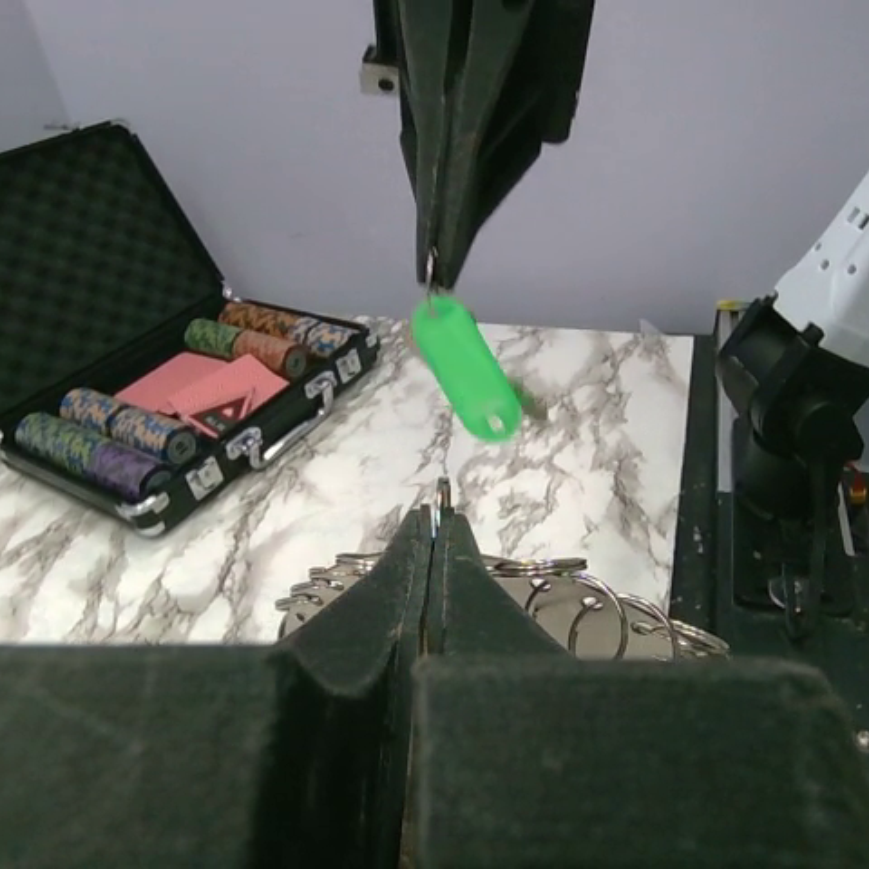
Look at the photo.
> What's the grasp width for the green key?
about 1.8 centimeters
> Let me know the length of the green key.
about 4.9 centimeters
